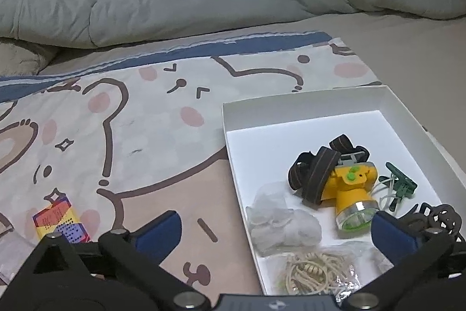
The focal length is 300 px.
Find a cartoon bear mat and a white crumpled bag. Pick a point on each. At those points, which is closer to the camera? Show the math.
Cartoon bear mat: at (119, 133), depth ≈ 40.7 cm
White crumpled bag: at (283, 222), depth ≈ 29.8 cm
Compare the depths: 29.8 < 40.7
Closer: white crumpled bag
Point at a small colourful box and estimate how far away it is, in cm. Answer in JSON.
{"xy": [61, 220], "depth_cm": 28.0}
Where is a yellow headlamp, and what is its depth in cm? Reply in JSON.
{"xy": [349, 188], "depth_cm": 31.7}
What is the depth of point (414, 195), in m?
0.370
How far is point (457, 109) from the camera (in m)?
0.539
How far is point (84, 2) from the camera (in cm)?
52.6
